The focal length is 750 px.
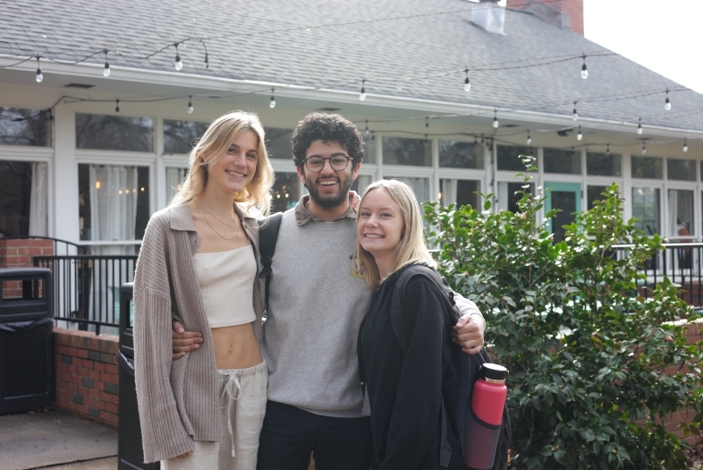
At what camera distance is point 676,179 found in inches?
641

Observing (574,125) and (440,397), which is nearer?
(440,397)

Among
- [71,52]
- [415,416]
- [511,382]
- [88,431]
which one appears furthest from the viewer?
[71,52]

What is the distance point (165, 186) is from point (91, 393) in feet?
12.6

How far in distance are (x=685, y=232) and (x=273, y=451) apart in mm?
15200

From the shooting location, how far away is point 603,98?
564 inches

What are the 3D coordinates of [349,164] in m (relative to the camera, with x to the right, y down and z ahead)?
(-0.01, -0.29, 3.11)

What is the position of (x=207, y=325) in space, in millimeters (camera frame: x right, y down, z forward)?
(-537, 338, 2799)

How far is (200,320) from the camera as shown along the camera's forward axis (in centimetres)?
280

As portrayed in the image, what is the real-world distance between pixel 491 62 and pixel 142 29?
6.67 metres

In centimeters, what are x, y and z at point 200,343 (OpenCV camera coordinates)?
(-56, 40, 279)

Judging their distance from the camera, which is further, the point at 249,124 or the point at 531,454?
the point at 531,454

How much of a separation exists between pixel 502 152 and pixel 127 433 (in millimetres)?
10093

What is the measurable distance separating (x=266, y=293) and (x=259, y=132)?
0.66 meters

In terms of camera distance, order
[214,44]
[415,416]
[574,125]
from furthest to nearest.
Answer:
[574,125] > [214,44] > [415,416]

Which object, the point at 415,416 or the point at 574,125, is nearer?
the point at 415,416

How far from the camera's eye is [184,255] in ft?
9.16

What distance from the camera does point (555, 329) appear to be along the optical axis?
14.4 feet

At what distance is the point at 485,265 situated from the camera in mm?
4504

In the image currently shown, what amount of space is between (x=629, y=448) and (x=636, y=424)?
194mm

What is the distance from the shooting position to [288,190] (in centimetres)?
1119

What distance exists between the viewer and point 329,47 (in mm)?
11812

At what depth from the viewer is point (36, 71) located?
26.2 ft
